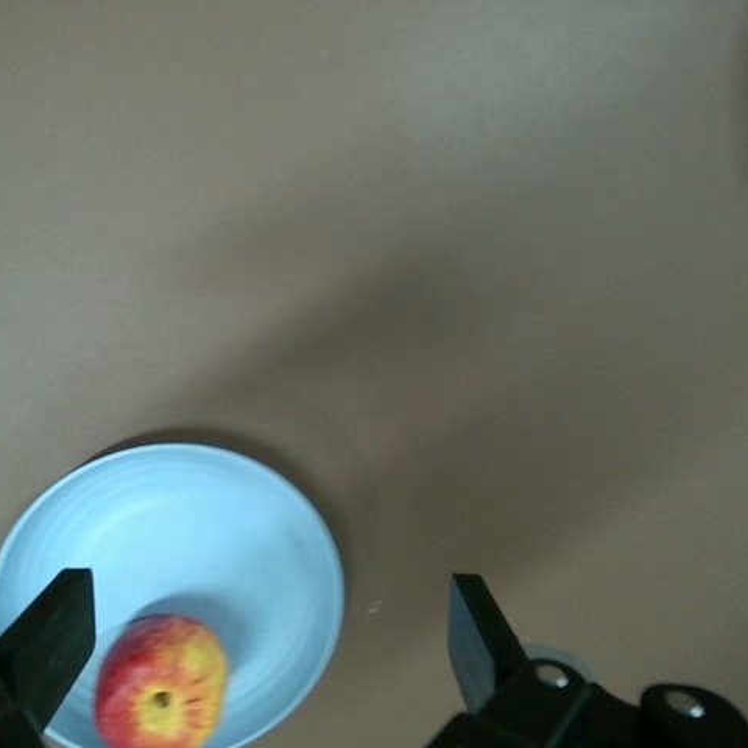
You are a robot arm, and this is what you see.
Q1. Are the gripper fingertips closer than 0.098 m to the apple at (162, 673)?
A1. No

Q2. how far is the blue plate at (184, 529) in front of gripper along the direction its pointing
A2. 0.193 m

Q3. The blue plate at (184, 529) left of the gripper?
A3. Yes

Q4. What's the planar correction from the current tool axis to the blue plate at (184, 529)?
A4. 0.066 m left, 0.044 m down

